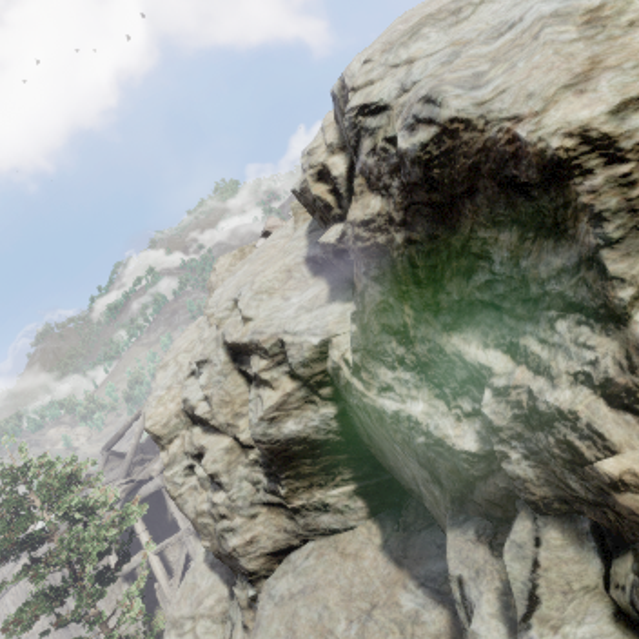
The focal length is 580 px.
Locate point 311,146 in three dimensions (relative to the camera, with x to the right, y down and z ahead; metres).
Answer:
(-0.09, -1.82, 5.82)

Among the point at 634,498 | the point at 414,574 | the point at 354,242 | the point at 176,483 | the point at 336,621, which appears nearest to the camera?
the point at 634,498

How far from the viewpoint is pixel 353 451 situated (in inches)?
270

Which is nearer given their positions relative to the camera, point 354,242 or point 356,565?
point 354,242

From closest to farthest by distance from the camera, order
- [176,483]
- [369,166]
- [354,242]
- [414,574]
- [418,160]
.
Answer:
1. [418,160]
2. [369,166]
3. [354,242]
4. [414,574]
5. [176,483]

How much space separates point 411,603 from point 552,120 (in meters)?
4.98

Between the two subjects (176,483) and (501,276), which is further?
(176,483)

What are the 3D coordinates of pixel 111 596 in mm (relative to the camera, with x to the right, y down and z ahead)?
(-10391, 13267, 30211)

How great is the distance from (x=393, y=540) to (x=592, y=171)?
17.7 ft

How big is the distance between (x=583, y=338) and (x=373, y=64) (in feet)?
6.73

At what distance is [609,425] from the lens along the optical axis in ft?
8.50

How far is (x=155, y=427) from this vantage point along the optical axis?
965cm

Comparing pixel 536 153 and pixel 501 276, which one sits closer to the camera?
pixel 536 153

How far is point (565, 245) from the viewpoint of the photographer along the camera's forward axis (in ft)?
8.31

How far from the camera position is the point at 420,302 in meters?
3.71

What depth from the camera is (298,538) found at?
25.8 feet

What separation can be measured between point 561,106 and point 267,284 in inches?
213

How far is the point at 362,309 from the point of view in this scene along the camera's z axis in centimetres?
457

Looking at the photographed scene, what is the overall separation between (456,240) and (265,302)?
4.30 meters

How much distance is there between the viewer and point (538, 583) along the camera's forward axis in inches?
120

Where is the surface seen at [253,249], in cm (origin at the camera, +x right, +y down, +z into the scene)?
(-119, -128, 1010)

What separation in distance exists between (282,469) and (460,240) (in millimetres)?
4859

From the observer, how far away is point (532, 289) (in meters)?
2.82
